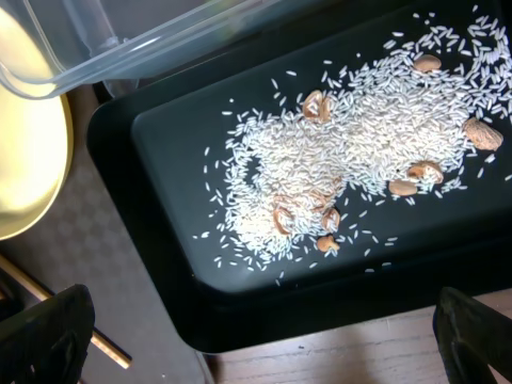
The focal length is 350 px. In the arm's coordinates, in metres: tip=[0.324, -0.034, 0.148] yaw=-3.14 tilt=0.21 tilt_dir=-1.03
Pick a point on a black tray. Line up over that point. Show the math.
Black tray: pixel (508, 235)
Where the gripper would land: (283, 185)
Gap right in the image ≈ 0.156 m
Gap up in the image ≈ -0.031 m
Image right, in the arm's axes = (cos(yaw), sin(yaw)) = (cos(-3.14), sin(-3.14)) = (-1.000, -0.002)
Image up, in the arm's axes = (-sin(yaw), cos(yaw)) = (0.002, -1.000)
Move = gap right * image right + gap up * image up = 0.156 * (-1.000, -0.002) + (-0.031) * (0.002, -1.000) = (-0.156, 0.031) m
Goal = tip + move = (0.324, -0.034) + (-0.156, 0.031) = (0.168, -0.003) m
Distance to move = sqrt((-0.156)^2 + 0.031^2) = 0.159 m
Lined up before the move (within 0.02 m)? 0.159 >= 0.02, so no
